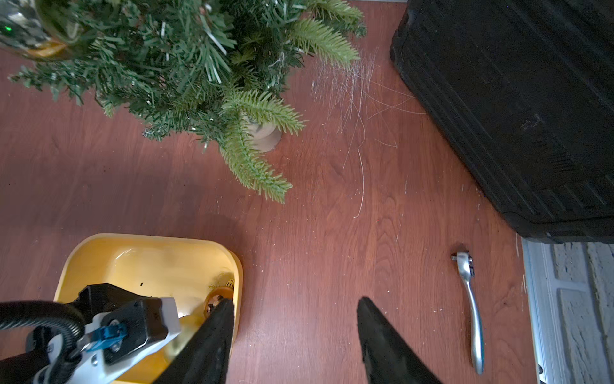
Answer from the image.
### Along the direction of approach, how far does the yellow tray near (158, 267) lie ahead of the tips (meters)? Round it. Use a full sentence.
The along-axis distance from the fingertips to the yellow tray near (158, 267) works out to 0.19 m.

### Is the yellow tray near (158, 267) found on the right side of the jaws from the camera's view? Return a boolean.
False

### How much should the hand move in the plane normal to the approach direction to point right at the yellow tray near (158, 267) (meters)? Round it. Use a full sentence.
The in-plane displacement from the gripper axis to the yellow tray near (158, 267) amounts to 0.23 m to the left and 0.17 m down.

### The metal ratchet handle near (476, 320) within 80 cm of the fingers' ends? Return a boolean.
True

